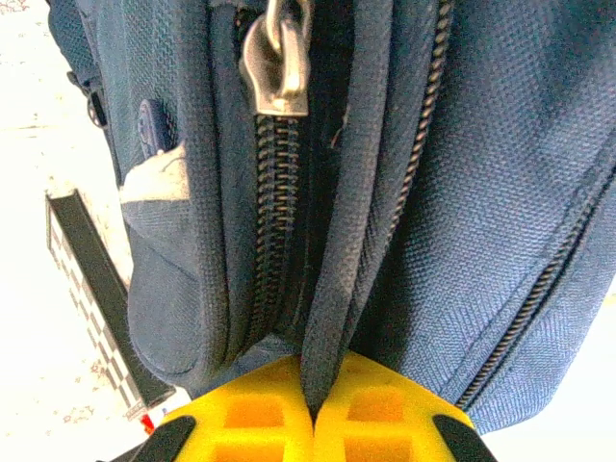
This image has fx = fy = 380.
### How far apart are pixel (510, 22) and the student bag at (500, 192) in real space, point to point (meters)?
0.027 meters

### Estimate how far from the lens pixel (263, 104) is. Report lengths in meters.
0.059 meters

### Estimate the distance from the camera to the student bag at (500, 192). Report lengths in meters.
0.067 meters

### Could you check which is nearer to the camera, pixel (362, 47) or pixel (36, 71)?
Pixel (362, 47)

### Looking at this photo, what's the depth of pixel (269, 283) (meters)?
0.075 meters

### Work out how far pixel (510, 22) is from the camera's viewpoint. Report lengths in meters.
0.056 meters

